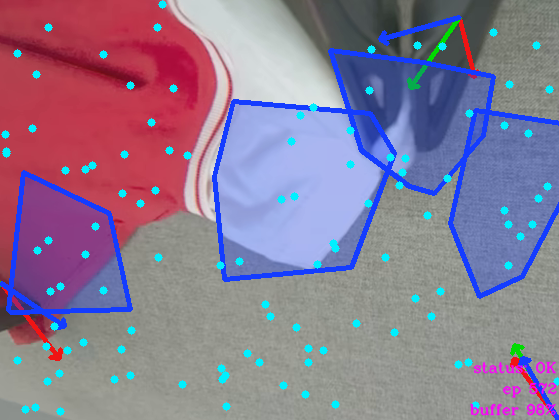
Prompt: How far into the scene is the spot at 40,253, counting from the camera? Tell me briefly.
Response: Around 14.1 in.

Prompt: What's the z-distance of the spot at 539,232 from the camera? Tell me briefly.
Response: 7.3 in, roughly.

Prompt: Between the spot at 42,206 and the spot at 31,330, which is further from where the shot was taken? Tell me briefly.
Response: The spot at 31,330, by depth.

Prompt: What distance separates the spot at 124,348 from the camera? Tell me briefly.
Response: Around 14.9 in.

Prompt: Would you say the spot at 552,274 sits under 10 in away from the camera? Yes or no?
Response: Yes.

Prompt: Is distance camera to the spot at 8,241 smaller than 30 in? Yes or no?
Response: Yes.

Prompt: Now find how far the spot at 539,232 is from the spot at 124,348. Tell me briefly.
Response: Roughly 11.4 in in a straight line.

